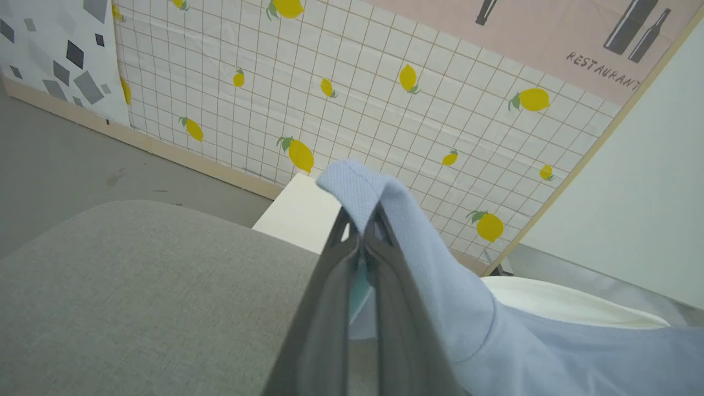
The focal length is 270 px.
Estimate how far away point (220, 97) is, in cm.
75.7
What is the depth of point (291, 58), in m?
0.663
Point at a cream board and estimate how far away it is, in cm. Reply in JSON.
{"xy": [300, 211], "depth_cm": 71.1}
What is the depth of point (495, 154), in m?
0.690
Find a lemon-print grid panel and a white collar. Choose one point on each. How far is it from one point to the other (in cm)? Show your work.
Lemon-print grid panel: pixel (385, 110), depth ≈ 68.6 cm
White collar: pixel (560, 302), depth ≈ 24.2 cm
Gap across the image ≈ 32.5 cm
Depth gap = 68.6 - 24.2 = 44.4 cm
Straight-line distance = √(gap across the image² + depth gap²) = √(32.5² + 44.4²) = 55.0 cm
